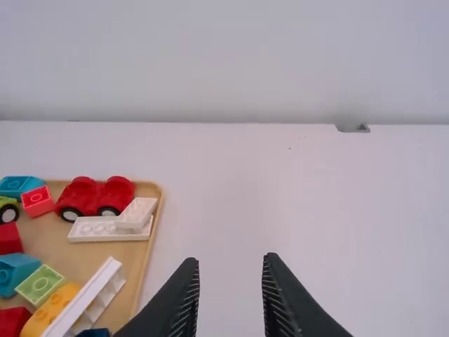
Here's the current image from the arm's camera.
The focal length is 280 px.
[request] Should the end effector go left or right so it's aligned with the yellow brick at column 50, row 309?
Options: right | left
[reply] left
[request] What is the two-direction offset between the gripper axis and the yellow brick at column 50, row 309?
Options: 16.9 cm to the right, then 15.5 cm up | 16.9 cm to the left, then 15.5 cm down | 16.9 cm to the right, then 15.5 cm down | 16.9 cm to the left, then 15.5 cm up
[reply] 16.9 cm to the left, then 15.5 cm down
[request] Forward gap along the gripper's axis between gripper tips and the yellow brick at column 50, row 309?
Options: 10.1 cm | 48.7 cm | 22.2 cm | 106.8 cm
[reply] 10.1 cm
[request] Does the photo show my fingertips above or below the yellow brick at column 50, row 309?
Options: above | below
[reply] above
